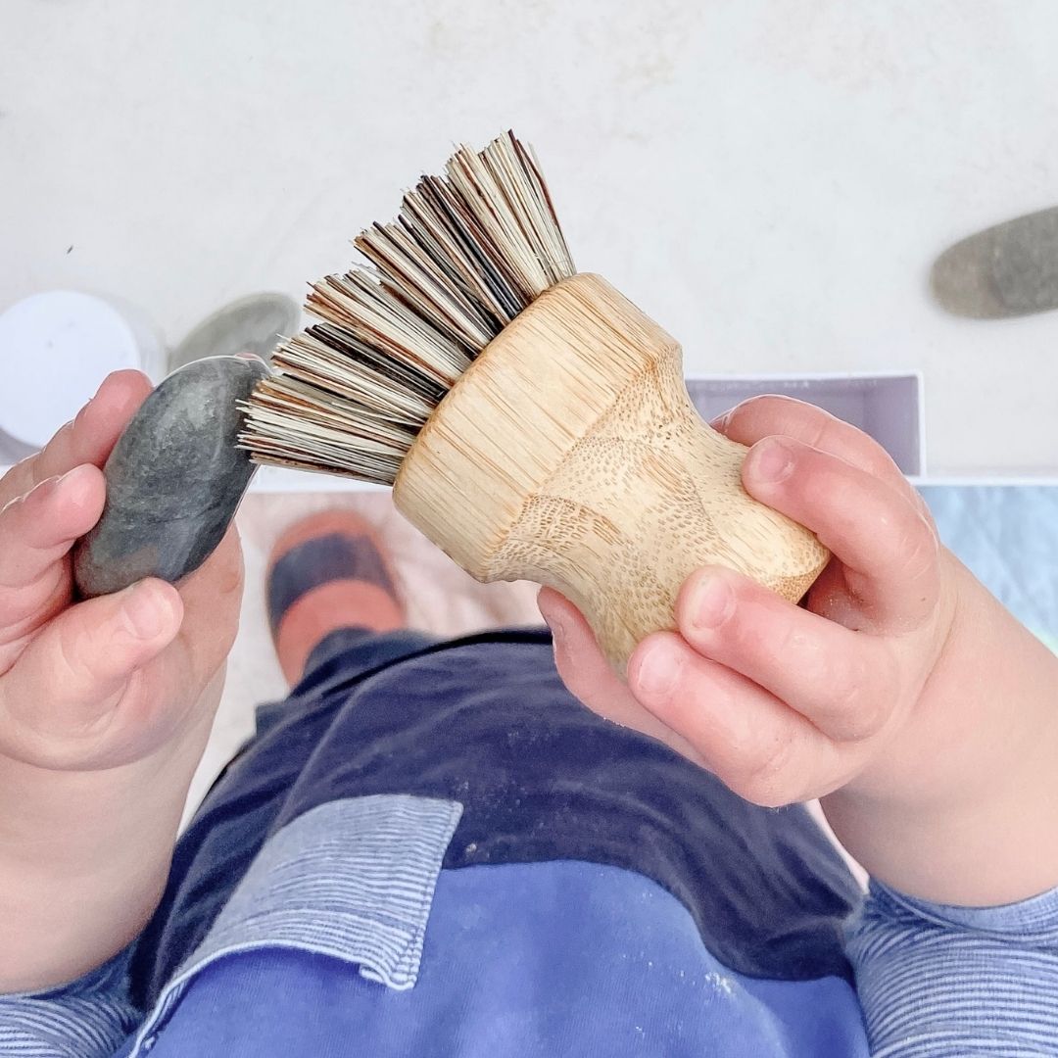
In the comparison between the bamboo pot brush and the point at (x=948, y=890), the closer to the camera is the bamboo pot brush.
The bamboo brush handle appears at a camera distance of 8.9 inches.
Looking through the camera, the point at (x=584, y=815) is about 12.6 inches away.
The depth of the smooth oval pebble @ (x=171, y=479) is 9.5 inches.
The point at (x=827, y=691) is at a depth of 9.3 inches.
